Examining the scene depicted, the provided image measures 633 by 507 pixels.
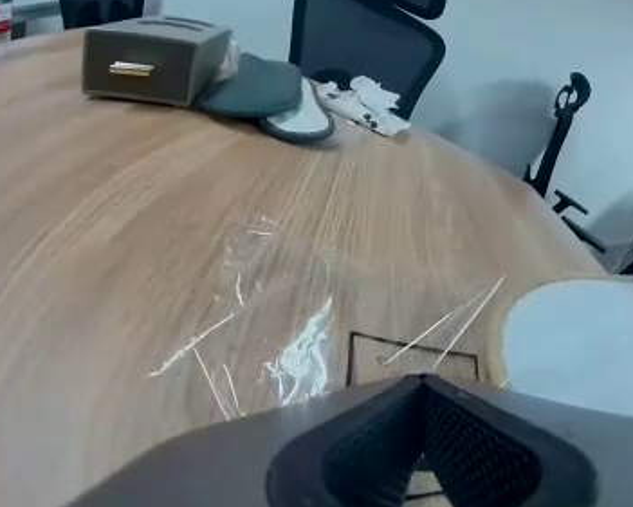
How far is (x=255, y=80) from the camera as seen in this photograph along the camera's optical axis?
0.302m

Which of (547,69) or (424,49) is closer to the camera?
(424,49)

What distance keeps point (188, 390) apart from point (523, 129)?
1.663 m

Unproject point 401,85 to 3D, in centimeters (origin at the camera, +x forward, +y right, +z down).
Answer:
(82.1, 25.8, -58.6)

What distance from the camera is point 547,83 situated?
908mm

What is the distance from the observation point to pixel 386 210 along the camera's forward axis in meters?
0.236

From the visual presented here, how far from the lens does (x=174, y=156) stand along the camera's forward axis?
0.210 m

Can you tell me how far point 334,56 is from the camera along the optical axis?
745 millimetres

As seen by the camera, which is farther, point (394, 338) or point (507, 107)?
point (507, 107)

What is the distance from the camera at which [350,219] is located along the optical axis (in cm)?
21.0

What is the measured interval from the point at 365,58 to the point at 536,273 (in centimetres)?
84.5

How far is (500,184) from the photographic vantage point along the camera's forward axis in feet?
1.472

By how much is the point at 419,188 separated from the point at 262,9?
1402 millimetres

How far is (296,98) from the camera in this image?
322 millimetres

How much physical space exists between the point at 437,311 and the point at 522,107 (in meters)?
1.522

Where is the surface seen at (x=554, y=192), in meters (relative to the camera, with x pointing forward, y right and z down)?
(1.198, 1.403, -0.385)

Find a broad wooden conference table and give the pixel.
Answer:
(51, 255)
